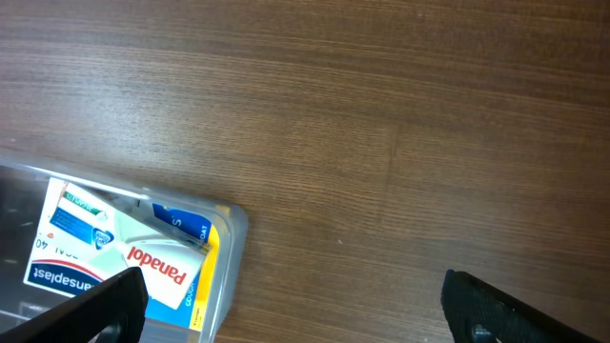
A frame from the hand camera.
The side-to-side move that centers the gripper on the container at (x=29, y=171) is 28 cm to the left.
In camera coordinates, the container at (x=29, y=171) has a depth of 31 cm.
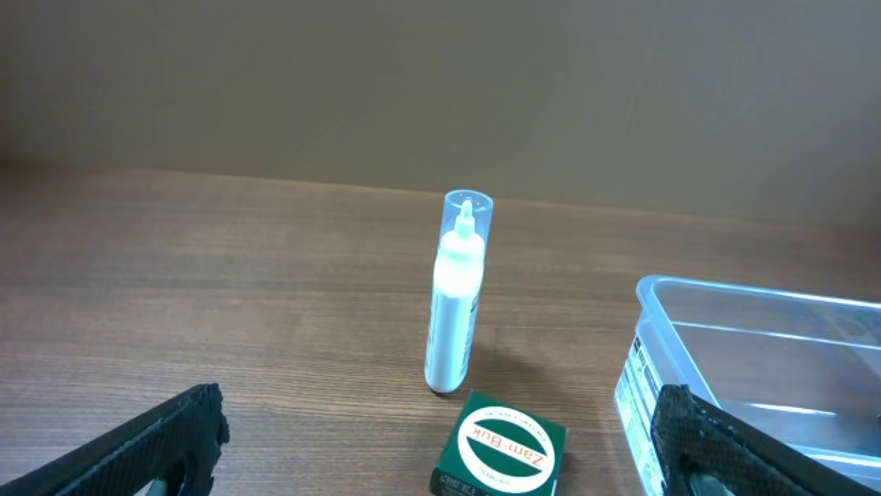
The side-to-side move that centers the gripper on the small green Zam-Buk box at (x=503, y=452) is 4 cm to the right.
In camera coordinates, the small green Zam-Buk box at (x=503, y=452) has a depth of 25 cm.
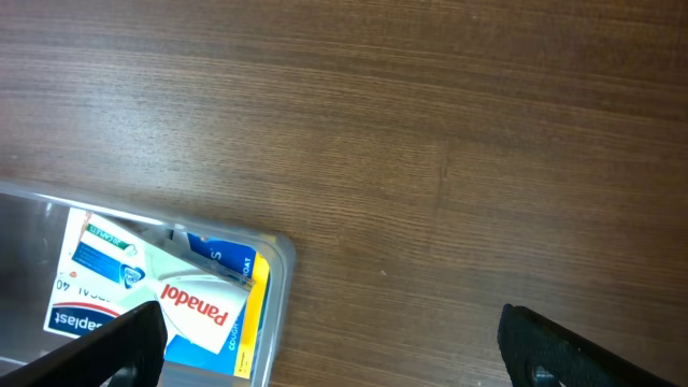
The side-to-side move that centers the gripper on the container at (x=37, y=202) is 27 cm to the left.
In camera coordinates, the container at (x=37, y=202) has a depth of 31 cm.
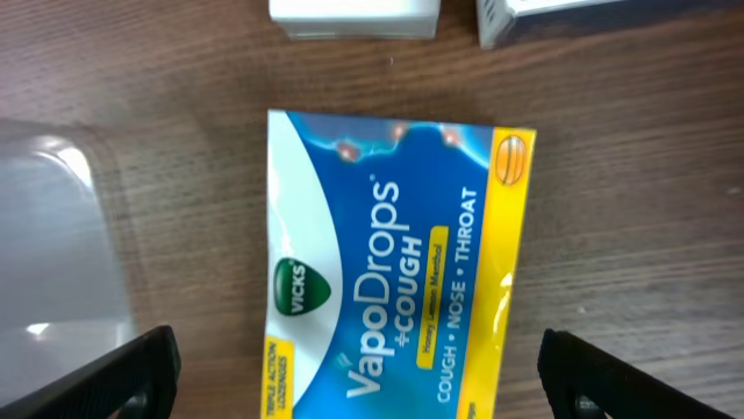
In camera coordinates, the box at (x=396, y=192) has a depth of 11 cm.
